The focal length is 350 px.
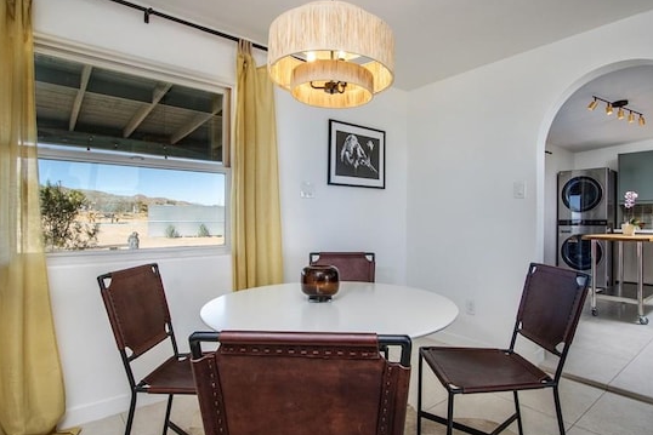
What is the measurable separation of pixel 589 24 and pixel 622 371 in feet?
7.71

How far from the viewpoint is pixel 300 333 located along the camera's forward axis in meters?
0.69

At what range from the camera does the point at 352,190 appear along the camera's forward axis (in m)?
3.05

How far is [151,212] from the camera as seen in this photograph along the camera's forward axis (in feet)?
7.30

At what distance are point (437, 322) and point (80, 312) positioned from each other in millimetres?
1842

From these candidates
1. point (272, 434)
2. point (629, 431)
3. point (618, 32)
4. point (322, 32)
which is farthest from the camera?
point (618, 32)

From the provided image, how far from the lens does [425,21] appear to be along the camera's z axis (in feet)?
7.16

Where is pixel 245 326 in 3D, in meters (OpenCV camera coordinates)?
(-0.27, 0.37, 1.20)

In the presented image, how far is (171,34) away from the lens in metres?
2.21

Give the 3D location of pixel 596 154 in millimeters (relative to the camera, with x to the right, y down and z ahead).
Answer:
(4724, -1101, 5826)

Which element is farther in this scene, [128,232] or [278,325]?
[128,232]

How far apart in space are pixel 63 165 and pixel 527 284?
2.51 meters

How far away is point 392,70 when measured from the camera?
1.37 metres

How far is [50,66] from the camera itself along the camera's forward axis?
1977 millimetres

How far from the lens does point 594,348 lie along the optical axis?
2.72 m

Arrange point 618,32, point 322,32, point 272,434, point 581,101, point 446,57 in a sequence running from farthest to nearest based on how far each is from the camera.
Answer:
1. point 581,101
2. point 446,57
3. point 618,32
4. point 322,32
5. point 272,434

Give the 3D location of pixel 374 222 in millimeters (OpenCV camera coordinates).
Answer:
(453, 47, 3211)

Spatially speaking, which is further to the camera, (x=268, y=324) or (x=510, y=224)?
(x=510, y=224)

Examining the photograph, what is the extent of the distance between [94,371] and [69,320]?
32 centimetres

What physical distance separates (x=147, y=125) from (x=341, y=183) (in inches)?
57.1

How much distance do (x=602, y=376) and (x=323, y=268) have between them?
7.17ft

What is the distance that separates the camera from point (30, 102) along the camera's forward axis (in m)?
1.78

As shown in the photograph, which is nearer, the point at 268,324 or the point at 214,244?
the point at 268,324
